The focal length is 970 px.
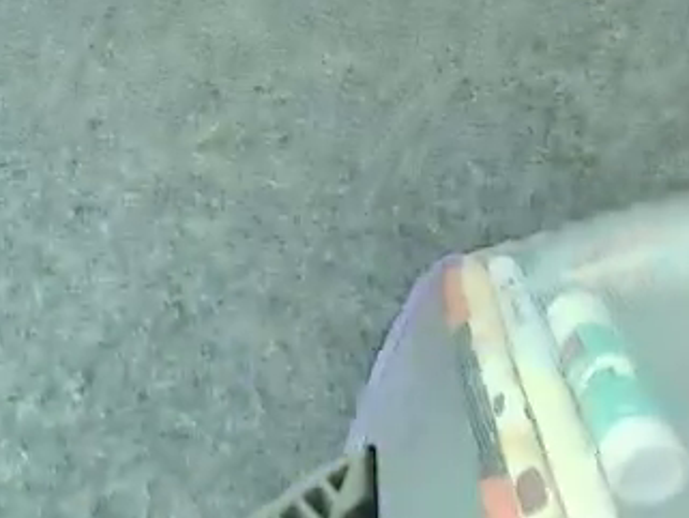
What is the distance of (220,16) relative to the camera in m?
0.408

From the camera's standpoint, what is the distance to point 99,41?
1.299ft

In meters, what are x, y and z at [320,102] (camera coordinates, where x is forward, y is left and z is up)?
(0.399, 0.009, 0.063)

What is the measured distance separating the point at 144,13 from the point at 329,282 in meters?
0.132

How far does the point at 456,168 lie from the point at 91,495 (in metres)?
0.185

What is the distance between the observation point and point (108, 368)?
1.137ft

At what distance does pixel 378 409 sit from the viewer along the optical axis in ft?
1.120

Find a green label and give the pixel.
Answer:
(612, 400)

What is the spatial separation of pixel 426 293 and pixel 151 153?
4.57 inches

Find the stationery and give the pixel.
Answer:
(554, 413)

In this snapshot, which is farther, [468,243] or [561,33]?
[561,33]

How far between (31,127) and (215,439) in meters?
0.135

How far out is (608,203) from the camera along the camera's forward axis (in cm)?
40.0

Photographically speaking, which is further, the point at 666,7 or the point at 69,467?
the point at 666,7

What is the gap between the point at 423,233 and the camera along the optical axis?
0.383m

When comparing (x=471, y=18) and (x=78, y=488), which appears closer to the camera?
(x=78, y=488)

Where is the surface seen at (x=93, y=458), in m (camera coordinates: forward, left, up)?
(0.334, 0.083, -0.067)

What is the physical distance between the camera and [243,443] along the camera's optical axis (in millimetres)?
342

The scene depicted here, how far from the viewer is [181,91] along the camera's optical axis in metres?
0.392
